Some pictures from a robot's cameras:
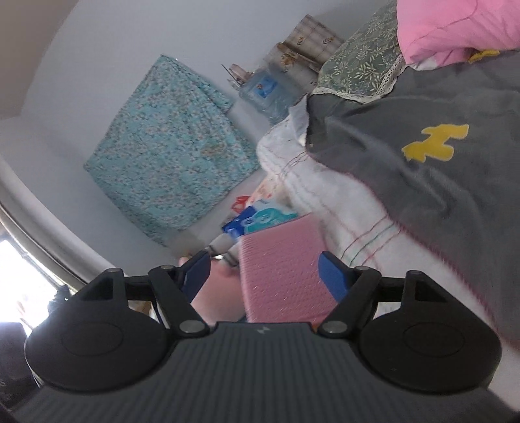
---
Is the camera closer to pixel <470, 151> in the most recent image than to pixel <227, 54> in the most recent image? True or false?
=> True.
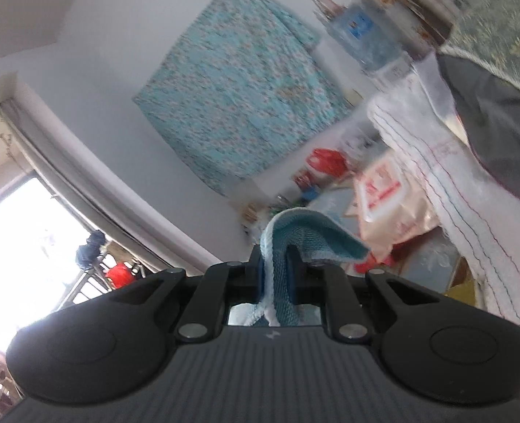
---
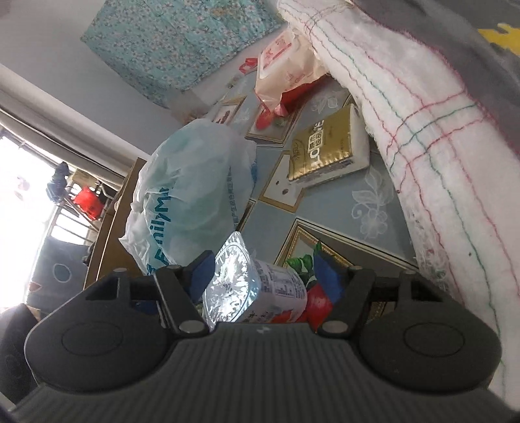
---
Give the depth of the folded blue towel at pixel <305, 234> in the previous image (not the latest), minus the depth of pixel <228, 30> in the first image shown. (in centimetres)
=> -134.4 cm.
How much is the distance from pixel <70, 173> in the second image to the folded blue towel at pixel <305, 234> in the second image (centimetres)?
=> ~207.4 cm.
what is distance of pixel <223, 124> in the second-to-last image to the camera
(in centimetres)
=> ~188.0 cm.
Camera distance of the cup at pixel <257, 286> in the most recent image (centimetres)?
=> ~11.2 cm.
